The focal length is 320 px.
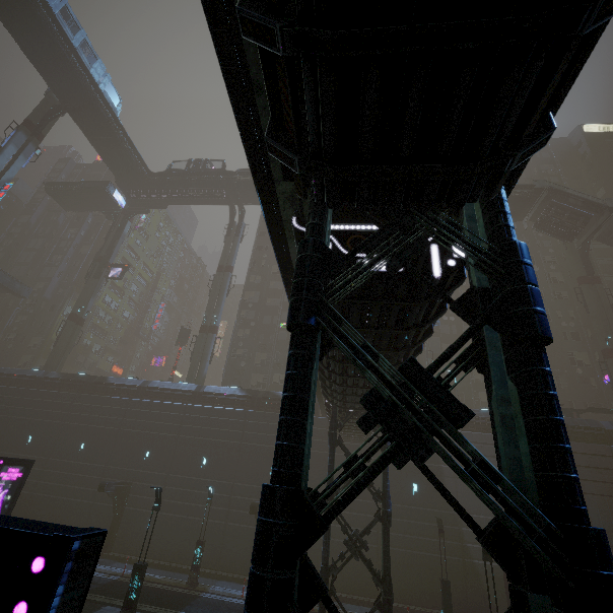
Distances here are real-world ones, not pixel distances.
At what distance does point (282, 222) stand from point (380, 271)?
2842mm

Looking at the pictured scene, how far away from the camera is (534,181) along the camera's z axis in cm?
3806

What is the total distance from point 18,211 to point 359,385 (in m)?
89.1

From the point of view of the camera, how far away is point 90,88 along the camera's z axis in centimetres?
3489

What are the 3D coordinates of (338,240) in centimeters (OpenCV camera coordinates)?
(68, -144, 697)

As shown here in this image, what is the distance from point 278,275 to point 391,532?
35.9 metres

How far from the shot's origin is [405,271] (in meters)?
6.62

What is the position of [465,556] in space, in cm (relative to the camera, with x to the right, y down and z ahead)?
(1146, 1808, 2386)

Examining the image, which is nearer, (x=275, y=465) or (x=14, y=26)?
(x=275, y=465)

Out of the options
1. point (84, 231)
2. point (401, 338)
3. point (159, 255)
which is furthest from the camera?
point (159, 255)

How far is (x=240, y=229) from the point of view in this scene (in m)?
46.6

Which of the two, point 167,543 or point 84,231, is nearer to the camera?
point 167,543

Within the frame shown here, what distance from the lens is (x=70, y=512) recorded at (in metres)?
27.7

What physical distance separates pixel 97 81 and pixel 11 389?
34.5 metres

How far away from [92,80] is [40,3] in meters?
6.59

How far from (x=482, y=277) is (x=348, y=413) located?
14.0 meters

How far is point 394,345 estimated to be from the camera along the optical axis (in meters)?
8.79

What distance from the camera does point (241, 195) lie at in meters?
45.9

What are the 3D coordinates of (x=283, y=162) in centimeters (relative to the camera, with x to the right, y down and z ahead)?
(-31, -192, 430)

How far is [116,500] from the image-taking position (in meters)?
26.4

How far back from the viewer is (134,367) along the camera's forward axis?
7072cm

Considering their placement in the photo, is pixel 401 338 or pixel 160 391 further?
pixel 160 391

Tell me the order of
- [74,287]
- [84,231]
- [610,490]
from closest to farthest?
1. [610,490]
2. [74,287]
3. [84,231]
